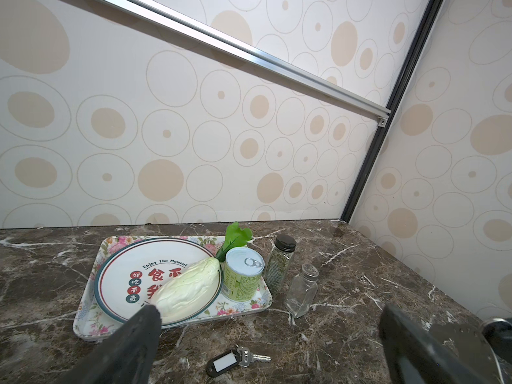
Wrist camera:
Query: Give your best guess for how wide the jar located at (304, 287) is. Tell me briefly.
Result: 4.8 cm wide.
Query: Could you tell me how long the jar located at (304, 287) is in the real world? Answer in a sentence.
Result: I make the jar located at (304, 287) about 9.5 cm.
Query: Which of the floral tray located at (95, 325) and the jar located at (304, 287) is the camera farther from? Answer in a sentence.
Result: The jar is deeper.
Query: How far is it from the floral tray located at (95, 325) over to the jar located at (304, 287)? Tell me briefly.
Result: Approximately 31.4 cm.
